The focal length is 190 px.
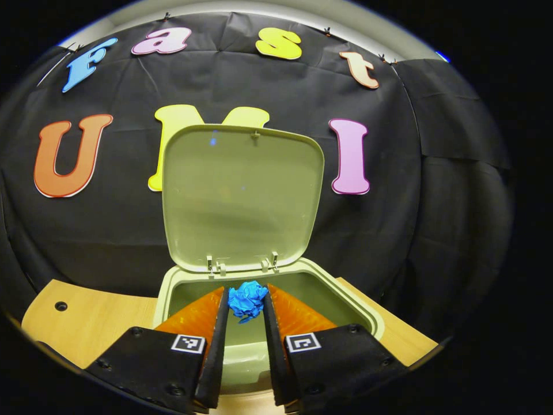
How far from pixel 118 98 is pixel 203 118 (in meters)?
0.30

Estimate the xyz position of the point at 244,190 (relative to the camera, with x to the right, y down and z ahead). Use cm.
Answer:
(-3.3, -2.1, 19.1)

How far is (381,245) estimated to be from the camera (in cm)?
62.3

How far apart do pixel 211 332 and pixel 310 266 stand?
0.17 meters

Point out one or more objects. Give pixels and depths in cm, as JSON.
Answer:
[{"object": "open bin", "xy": [170, 289], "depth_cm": 15.1}, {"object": "paper", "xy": [246, 298], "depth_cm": 12.4}, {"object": "bin lid", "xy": [242, 196], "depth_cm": 19.2}]

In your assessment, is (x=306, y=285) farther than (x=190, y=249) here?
Yes

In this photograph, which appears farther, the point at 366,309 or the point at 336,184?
the point at 336,184

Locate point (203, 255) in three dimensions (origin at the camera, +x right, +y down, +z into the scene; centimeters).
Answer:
(-8.3, 6.3, 19.2)

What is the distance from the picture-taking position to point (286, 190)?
0.682 feet

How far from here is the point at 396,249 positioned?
619 mm

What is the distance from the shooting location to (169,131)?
1.273ft

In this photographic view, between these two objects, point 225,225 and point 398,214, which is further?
point 398,214

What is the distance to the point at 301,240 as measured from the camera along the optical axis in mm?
232

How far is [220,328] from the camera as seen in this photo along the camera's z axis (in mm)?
77

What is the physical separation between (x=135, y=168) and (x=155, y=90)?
27.6cm

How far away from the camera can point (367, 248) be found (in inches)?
24.71

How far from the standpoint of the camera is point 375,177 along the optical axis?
1.964ft

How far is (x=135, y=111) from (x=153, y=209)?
0.33 m
